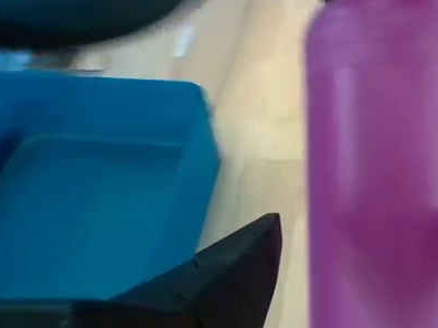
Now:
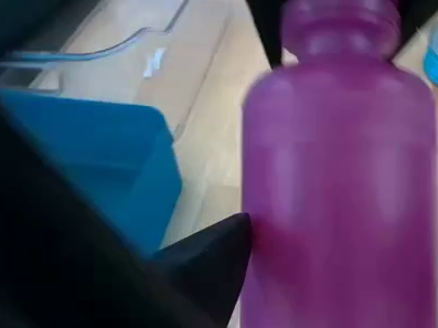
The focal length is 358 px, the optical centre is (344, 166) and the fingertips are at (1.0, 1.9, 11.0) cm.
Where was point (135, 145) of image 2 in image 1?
[177, 122]
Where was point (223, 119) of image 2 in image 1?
[254, 95]
